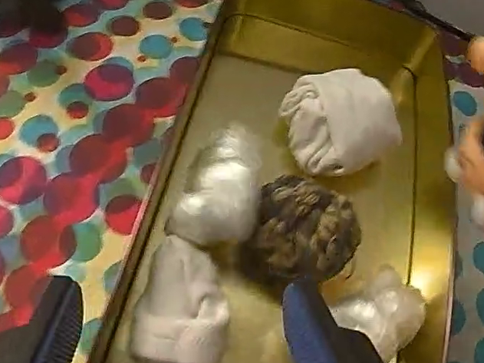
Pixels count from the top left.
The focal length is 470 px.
(1) Give me the width of the dark knitted ball near x=301, y=233, please.
[A] 75mm
[B] 49mm
[C] 114mm
Solution: B
(2) How far is the dark knitted ball near x=301, y=233 from where the picture was taken?
[A] 63mm
[B] 381mm
[C] 209mm
[D] 115mm
Solution: C
